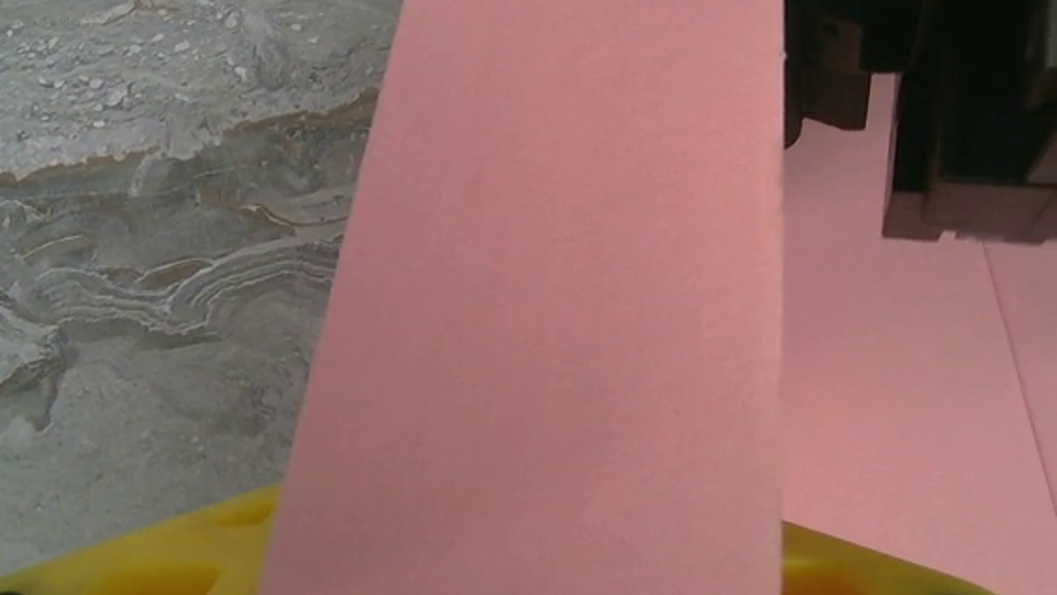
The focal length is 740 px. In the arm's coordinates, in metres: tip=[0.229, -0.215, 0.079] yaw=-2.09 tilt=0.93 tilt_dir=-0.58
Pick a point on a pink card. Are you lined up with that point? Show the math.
Pink card: at (530, 504)
Spot straight below the gripper: (477, 524)
Gap right in the image: about 0.000 m
Gap up in the image: about -0.004 m
Image right, in the arm's axes = (cos(yaw), sin(yaw)) = (cos(-2.09), sin(-2.09)) = (-0.496, -0.868)
Image up, in the arm's axes = (-sin(yaw), cos(yaw)) = (0.868, -0.496)
Move = gap right * image right + gap up * image up = 0.000 * (-0.496, -0.868) + (-0.004) * (0.868, -0.496) = (-0.003, 0.002) m
New position = tip + move = (0.229, -0.215) + (-0.003, 0.002) = (0.226, -0.213) m
Length of the move = sqrt((-0.003)^2 + 0.002^2) = 0.004 m
Lined up (within 0.02 m)? 0.004 < 0.02, so yes
